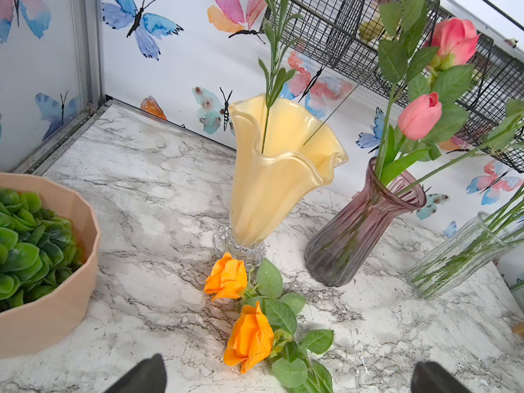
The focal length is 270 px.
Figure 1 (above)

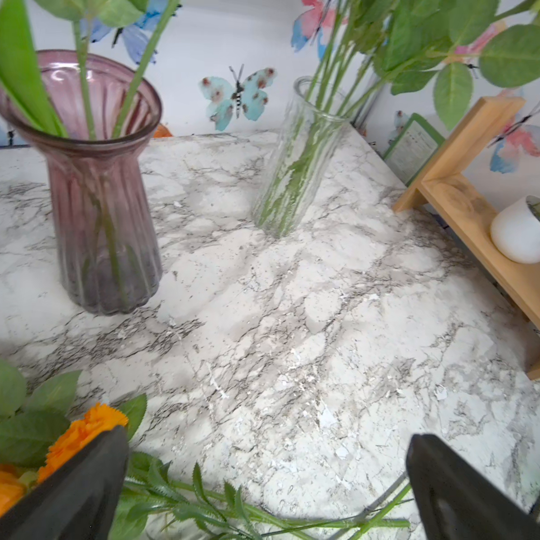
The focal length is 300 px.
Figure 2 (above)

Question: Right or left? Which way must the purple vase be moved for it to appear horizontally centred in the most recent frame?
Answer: right

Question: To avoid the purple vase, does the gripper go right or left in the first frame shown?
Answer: left

